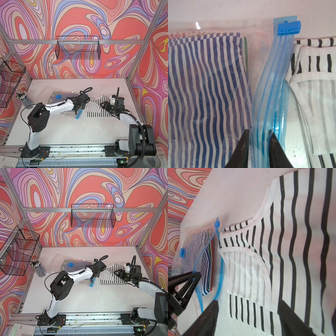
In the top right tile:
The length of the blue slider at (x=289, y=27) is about 1.3 inches.
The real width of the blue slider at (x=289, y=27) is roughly 0.7 inches.
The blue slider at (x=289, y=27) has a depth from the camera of 5.6 inches.
